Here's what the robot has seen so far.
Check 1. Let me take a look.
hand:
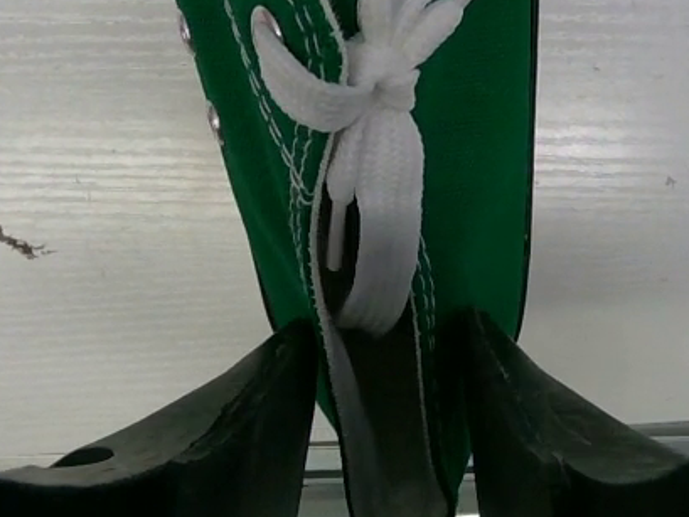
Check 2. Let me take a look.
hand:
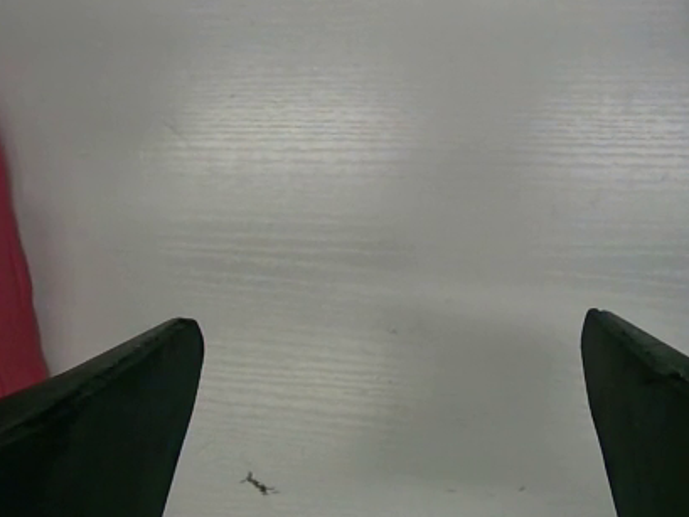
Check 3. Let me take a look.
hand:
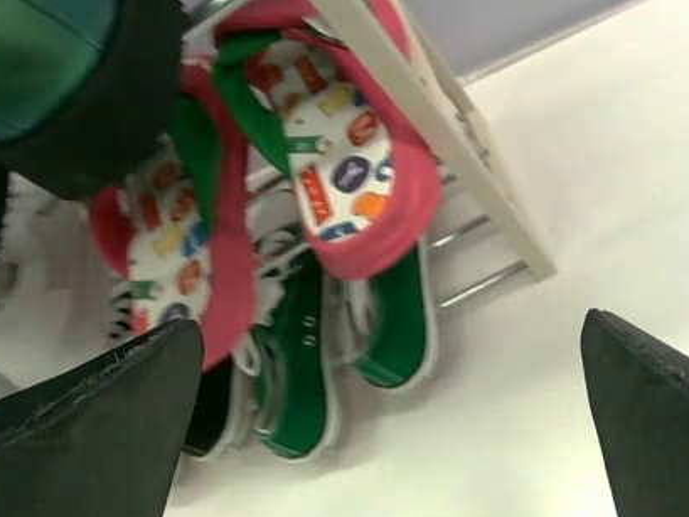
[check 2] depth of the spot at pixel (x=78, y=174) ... 11.9 inches.
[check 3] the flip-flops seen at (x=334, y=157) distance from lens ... 15.2 inches.
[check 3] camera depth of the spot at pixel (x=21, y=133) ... 9.3 inches.
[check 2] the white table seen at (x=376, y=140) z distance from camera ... 10.8 inches.
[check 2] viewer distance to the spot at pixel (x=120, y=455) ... 4.4 inches.
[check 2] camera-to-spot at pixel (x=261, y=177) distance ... 11.3 inches.
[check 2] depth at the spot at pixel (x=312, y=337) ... 11.3 inches.
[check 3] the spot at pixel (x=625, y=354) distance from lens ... 4.5 inches.
